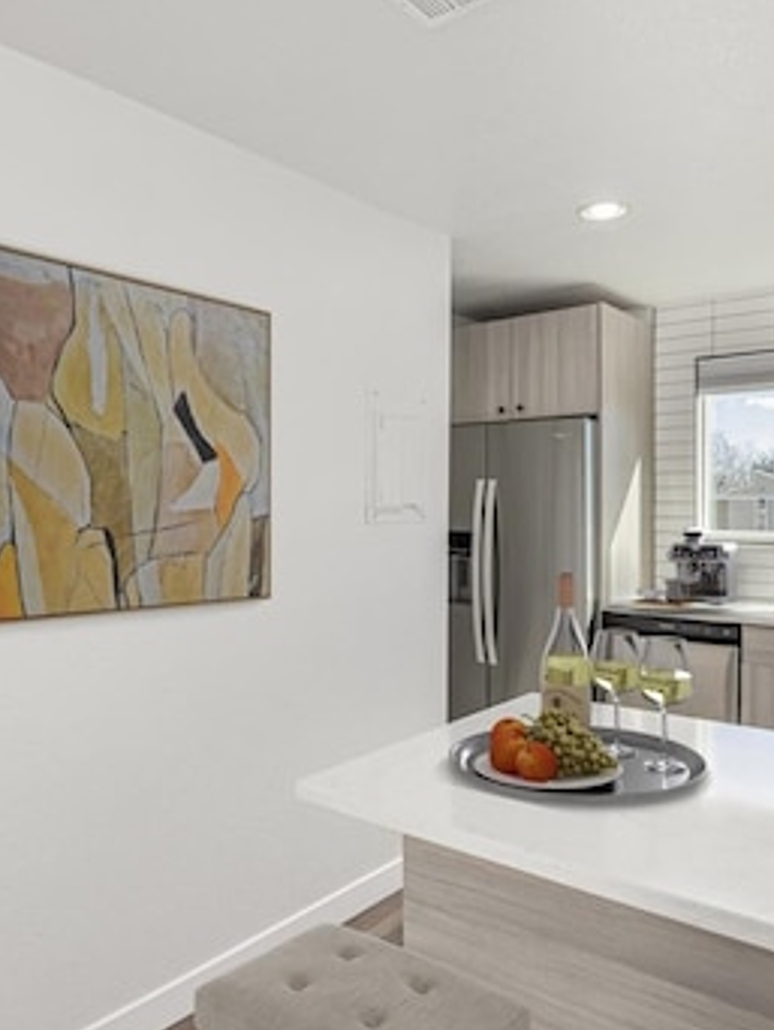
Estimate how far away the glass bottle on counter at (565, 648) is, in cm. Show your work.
Edges: (566, 571), (566, 717)
Physical size ≈ 25.2 cm
Size in the image = 717 - 571 = 146 px
Focal length ≈ 860 px
Distance = focal length * physical size / size in the image = 860 * 25.2 / 146 = 148.4 cm
